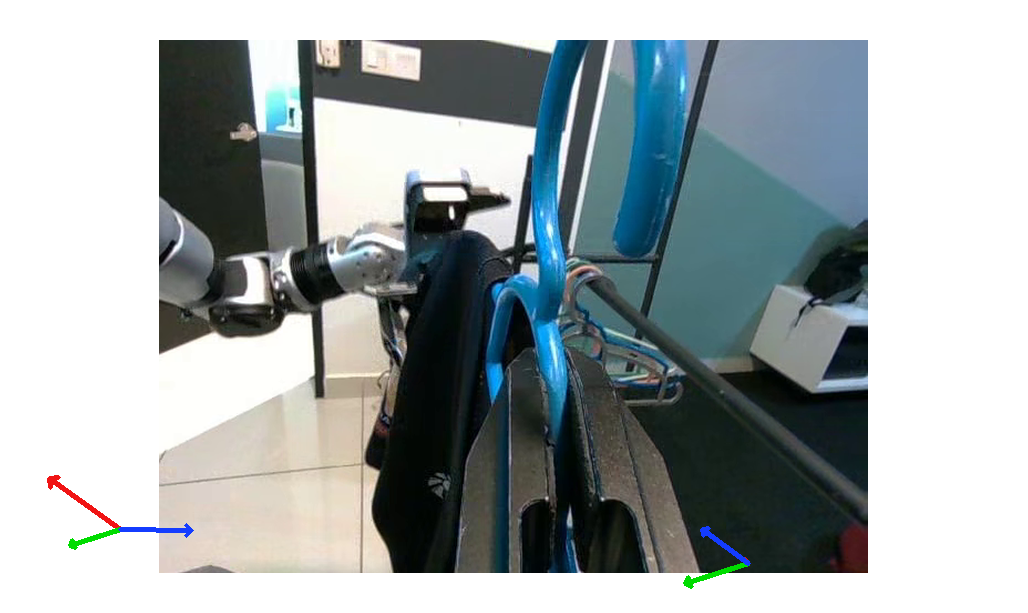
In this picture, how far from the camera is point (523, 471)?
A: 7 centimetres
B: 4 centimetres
A: 7 centimetres
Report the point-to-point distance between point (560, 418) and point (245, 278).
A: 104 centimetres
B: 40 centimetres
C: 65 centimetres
B: 40 centimetres
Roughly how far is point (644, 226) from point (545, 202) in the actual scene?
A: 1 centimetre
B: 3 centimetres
B: 3 centimetres
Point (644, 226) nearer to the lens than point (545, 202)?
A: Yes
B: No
A: Yes
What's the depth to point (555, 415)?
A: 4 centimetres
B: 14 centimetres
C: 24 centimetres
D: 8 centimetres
D: 8 centimetres
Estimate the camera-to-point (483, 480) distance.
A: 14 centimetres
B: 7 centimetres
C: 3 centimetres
B: 7 centimetres
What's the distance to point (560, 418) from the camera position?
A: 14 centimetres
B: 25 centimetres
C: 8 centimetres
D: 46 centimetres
C: 8 centimetres
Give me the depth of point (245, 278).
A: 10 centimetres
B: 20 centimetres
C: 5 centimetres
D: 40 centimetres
D: 40 centimetres
